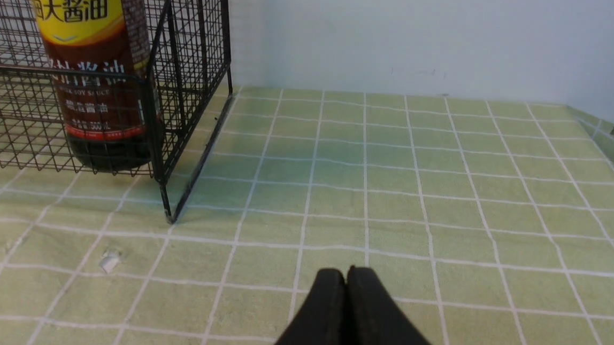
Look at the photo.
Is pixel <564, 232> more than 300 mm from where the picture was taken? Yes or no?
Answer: yes
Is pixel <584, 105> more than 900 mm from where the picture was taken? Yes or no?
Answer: no
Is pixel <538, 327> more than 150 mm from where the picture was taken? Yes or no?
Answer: yes
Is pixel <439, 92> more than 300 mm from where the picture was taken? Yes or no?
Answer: yes
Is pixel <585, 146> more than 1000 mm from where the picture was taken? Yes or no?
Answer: no
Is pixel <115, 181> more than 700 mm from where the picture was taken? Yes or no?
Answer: no
